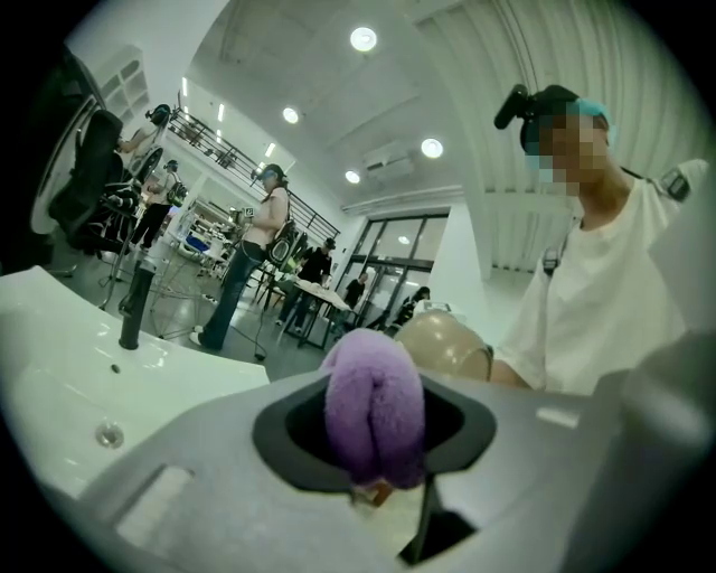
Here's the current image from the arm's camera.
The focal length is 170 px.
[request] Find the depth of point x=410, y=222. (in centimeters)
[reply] 546.1 centimeters
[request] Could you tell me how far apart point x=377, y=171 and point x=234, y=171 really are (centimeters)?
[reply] 468.8 centimeters
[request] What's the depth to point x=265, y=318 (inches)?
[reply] 99.6 inches
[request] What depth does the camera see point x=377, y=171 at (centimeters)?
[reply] 476.8 centimeters
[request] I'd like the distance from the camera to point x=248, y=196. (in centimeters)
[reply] 422.8 centimeters
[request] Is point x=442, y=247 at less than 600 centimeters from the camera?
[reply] yes
